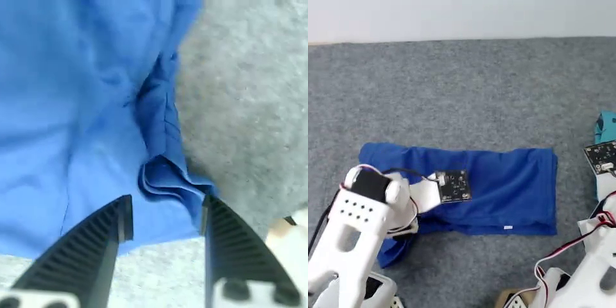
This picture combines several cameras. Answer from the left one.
(1) camera to the surface at 62,150 distance pls
A: 0.171 m
B: 0.109 m
Solution: A
(2) camera to the surface at 261,79 distance pls
A: 0.371 m
B: 0.173 m
Solution: B
(3) camera to the surface at 185,19 distance pls
A: 0.097 m
B: 0.163 m
Solution: B
